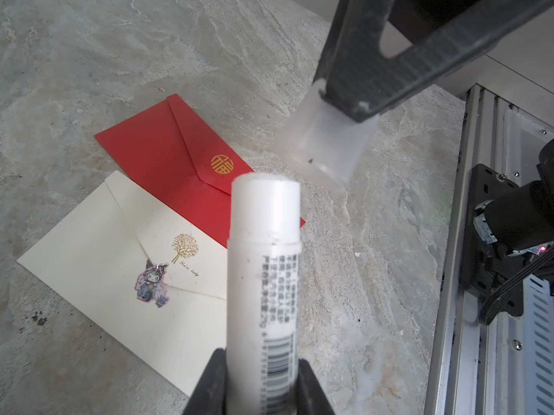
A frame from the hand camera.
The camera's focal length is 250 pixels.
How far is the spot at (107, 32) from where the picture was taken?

~330 millimeters

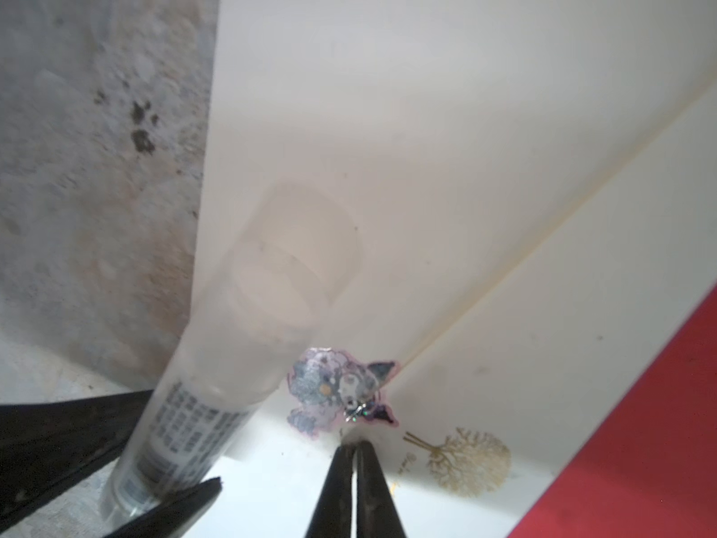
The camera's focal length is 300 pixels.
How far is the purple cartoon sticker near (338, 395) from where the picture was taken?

~86 millimeters

